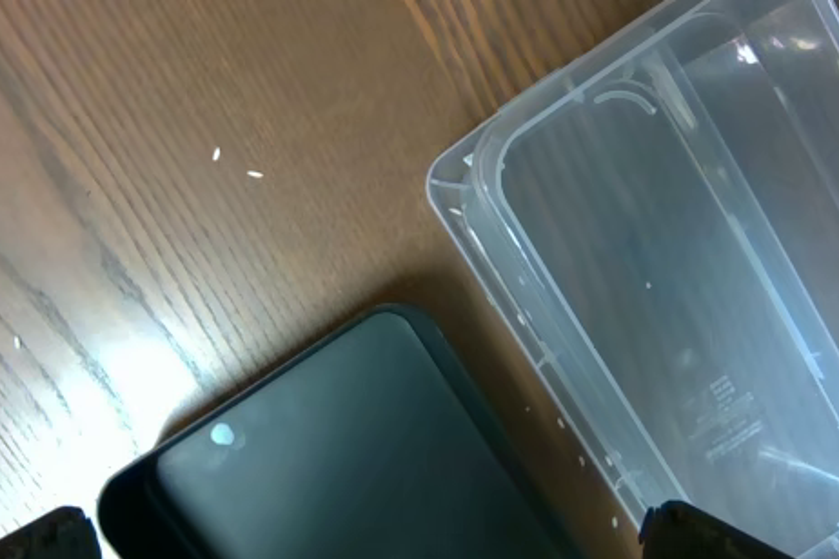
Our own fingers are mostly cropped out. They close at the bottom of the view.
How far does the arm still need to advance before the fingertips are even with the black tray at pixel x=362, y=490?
Approx. 18.3 centimeters.
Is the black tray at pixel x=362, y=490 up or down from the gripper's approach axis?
Down.
